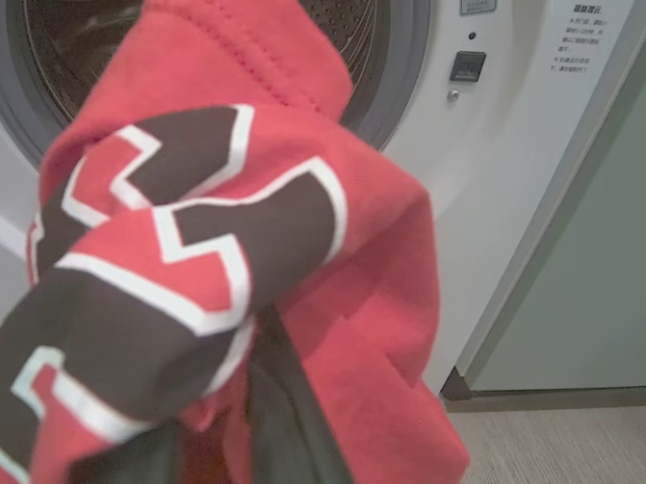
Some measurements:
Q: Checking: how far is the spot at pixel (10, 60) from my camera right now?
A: The camera is 30.9 centimeters from the spot at pixel (10, 60).
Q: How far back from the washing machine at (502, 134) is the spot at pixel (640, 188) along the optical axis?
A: 7.2 centimeters, approximately.
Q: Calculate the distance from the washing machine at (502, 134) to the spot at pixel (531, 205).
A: Around 8.9 centimeters.
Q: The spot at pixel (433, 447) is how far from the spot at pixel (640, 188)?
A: Best guess: 44.0 centimeters.
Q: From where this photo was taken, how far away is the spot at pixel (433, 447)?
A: That's 13.3 centimeters.
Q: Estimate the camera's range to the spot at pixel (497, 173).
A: Maybe 43.2 centimeters.
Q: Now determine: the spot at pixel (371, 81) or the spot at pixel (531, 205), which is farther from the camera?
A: I'd go with the spot at pixel (531, 205).
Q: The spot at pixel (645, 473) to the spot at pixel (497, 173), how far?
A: That's roughly 54.2 centimeters.
